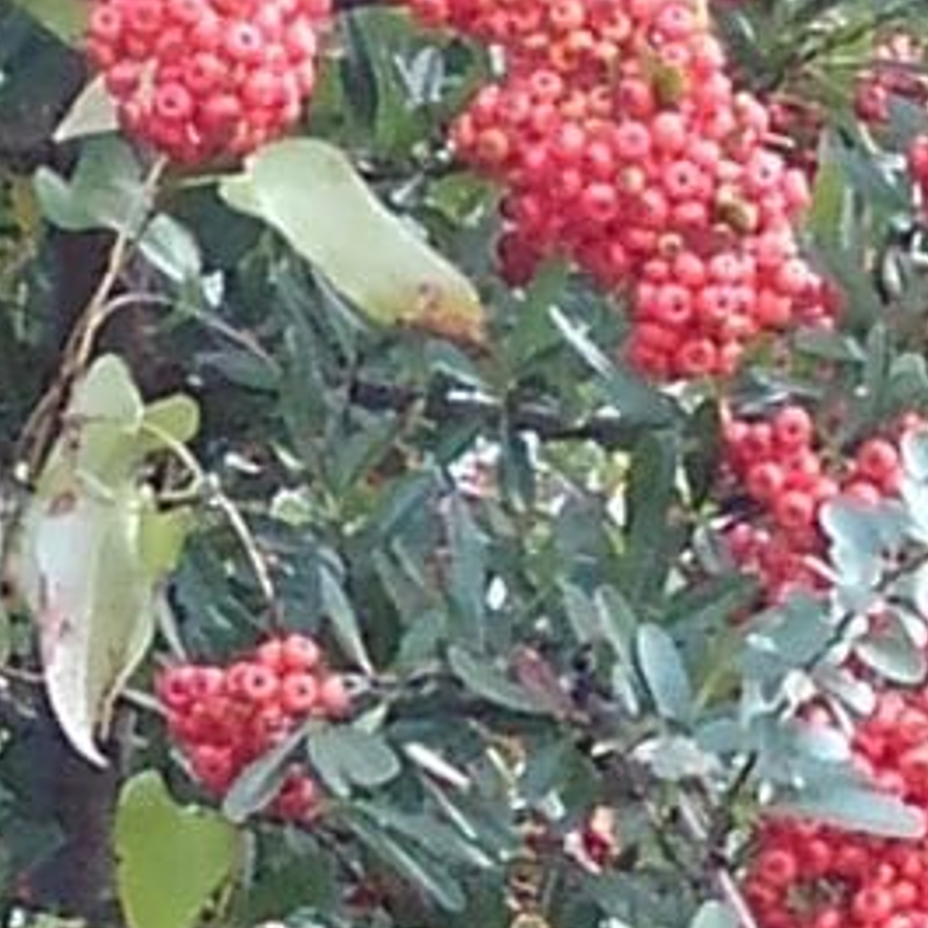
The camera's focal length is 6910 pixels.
<question>Depth reading at the red berry bunch at (607, 106)? (in m) Reply in plain English.</question>
<answer>It's roughly 1.37 m from the lens.</answer>
<question>Based on this photo, what's the distance between the serrated leaf at (355, 239) and the red berry bunch at (607, 106)? (in m) Reply in plain English.</question>
<answer>About 0.06 m, straight-line.</answer>
<question>What's the camera depth reading for the serrated leaf at (355, 239)? (in m) Reply in plain English.</question>
<answer>1.37 m from the camera.</answer>
